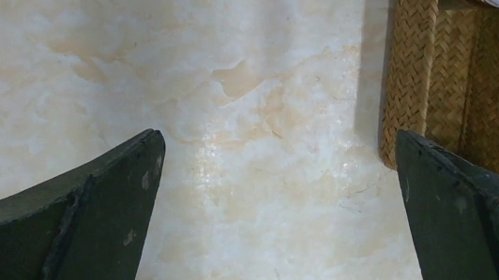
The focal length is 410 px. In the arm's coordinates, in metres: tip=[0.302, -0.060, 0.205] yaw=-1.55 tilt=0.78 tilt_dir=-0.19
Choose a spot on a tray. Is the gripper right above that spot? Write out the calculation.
Tray: pixel (409, 48)
Spot straight below the gripper: (230, 83)
Gap right in the picture ≈ 0.138 m
Gap up in the picture ≈ 0.030 m
Picture right, in the arm's axes = (cos(yaw), sin(yaw)) = (cos(-1.55), sin(-1.55)) = (0.021, -1.000)
Picture up, in the arm's axes = (-sin(yaw), cos(yaw)) = (1.000, 0.021)
Move = gap right × picture right + gap up × picture up = 0.138 × (0.021, -1.000) + 0.030 × (1.000, 0.021) = (0.033, -0.137) m
Target = tip + move = (0.302, -0.060) + (0.033, -0.137) = (0.335, -0.197) m
Length of the move = √(0.033² + (-0.137)²) = 0.141 m
Lined up (within 0.02 m)? 0.141 ≥ 0.02, so no
